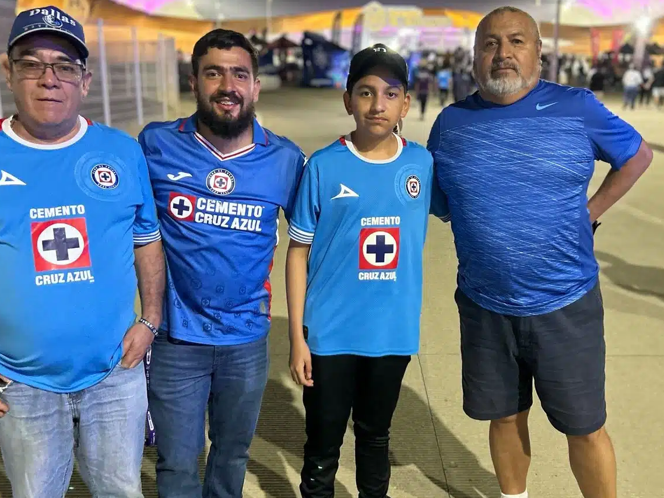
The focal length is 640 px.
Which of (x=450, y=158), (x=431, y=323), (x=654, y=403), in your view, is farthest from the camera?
(x=431, y=323)

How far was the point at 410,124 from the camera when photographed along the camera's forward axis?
19488 millimetres

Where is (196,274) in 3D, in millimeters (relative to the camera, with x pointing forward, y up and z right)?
(2292, -89, -476)

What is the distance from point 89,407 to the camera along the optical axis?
2.04 m

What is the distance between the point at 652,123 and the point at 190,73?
868 inches

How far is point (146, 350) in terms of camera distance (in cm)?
218

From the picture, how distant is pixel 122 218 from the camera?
2031 mm

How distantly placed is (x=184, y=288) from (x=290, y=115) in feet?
70.6

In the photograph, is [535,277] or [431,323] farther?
[431,323]

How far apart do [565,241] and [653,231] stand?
6.49 meters

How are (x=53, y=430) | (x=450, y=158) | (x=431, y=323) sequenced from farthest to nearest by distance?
1. (x=431, y=323)
2. (x=450, y=158)
3. (x=53, y=430)

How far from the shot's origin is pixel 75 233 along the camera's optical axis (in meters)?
1.94

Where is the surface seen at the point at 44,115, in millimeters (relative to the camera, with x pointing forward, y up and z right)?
(1901, 388, -831)

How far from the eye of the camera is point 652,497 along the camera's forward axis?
2.94 meters

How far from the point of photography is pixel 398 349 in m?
2.38

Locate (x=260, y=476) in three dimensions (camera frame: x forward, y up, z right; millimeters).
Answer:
(3160, -1112, -345)

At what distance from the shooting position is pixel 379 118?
89.1 inches

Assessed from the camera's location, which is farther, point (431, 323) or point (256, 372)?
point (431, 323)

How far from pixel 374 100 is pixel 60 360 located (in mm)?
1331

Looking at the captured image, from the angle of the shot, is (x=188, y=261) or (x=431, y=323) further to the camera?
(x=431, y=323)

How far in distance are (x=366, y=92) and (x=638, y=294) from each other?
439cm

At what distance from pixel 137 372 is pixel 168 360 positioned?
0.18m

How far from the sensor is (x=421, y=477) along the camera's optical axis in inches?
124
